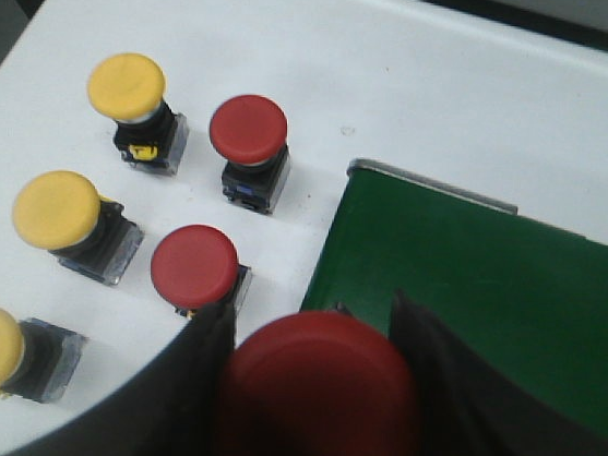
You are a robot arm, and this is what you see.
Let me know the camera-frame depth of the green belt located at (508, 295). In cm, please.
23.6 centimetres.
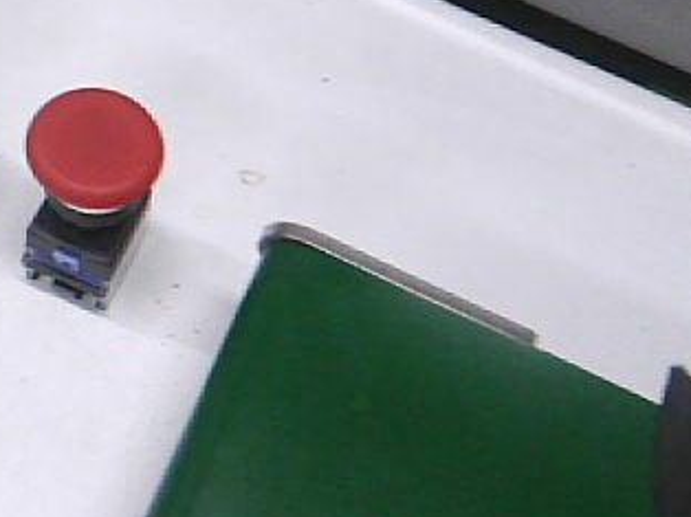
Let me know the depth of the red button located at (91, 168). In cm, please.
28.7 centimetres.
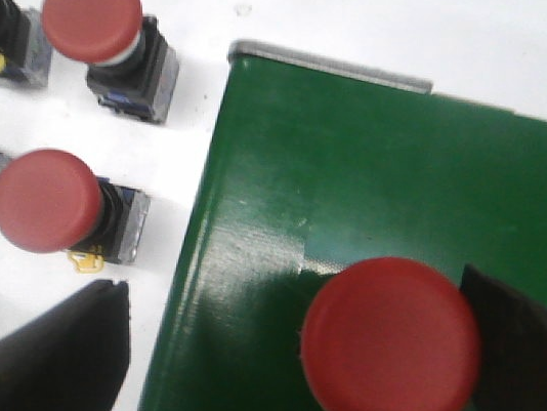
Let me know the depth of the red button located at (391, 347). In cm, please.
9.9 centimetres.
